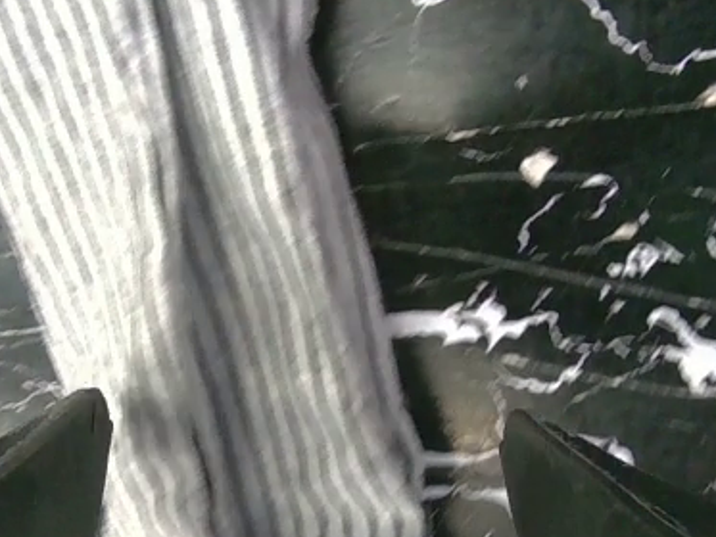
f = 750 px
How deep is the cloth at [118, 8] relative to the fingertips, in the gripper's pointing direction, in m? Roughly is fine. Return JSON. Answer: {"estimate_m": 0.06}
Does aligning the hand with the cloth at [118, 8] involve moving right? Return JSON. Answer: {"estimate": false}
